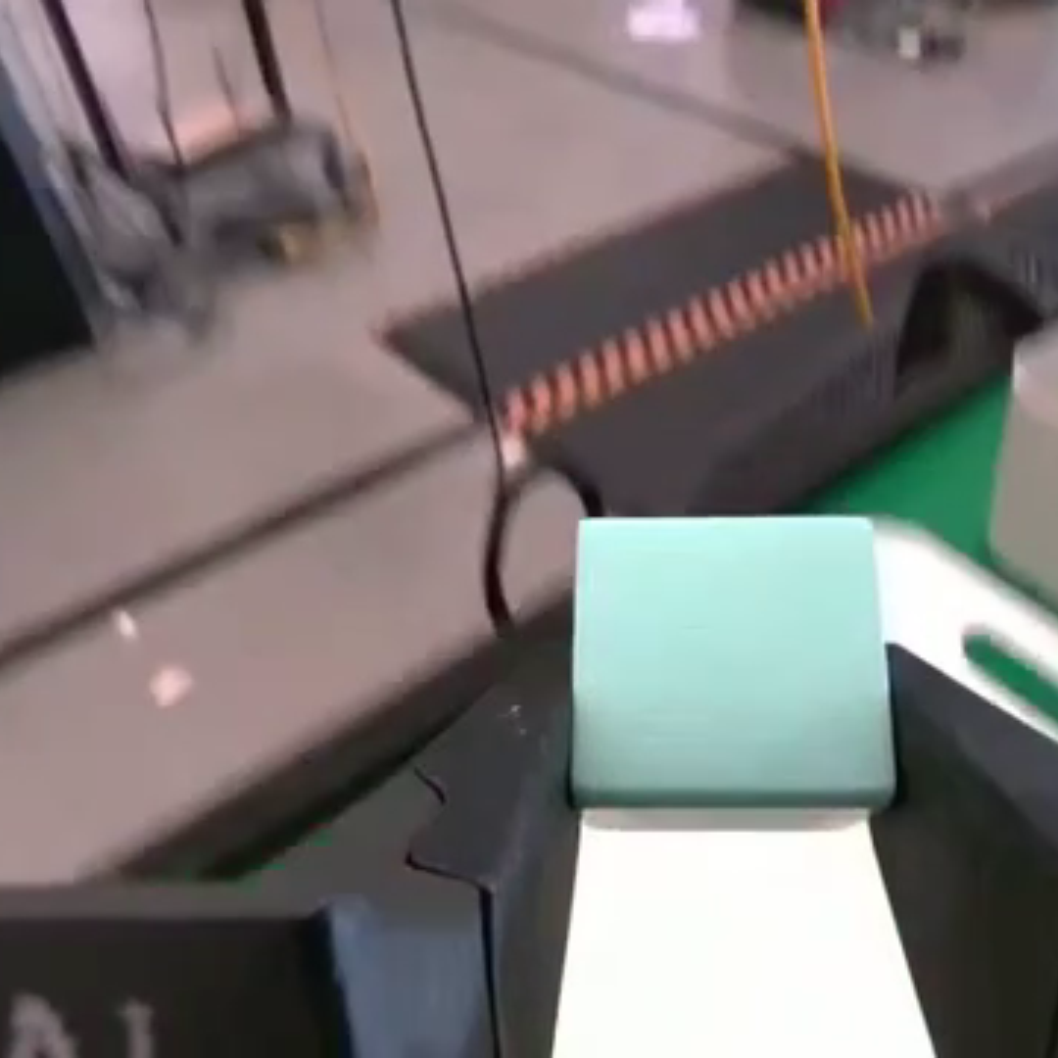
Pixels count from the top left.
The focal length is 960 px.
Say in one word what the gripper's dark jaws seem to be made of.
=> Plastic
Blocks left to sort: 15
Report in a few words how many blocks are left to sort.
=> 15 blocks left
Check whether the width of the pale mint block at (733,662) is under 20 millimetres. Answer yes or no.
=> No.
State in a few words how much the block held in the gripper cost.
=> Can't tell from a photo.
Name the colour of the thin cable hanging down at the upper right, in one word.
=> Orange
